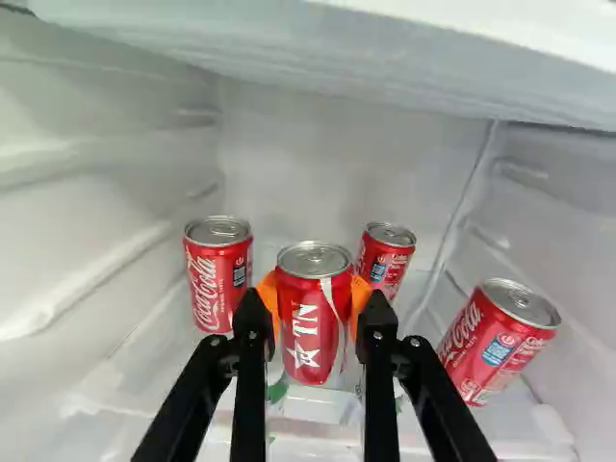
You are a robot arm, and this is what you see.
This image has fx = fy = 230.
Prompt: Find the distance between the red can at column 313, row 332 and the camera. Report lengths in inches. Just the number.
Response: 6.3

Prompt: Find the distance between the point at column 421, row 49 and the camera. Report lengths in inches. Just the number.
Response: 3.1

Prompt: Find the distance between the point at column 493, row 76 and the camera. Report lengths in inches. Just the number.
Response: 3.6

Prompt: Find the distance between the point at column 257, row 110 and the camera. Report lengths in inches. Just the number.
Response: 12.3

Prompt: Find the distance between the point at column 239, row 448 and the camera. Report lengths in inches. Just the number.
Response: 3.1

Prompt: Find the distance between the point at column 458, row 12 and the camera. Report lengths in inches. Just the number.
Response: 2.4

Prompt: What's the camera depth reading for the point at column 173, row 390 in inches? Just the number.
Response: 3.8

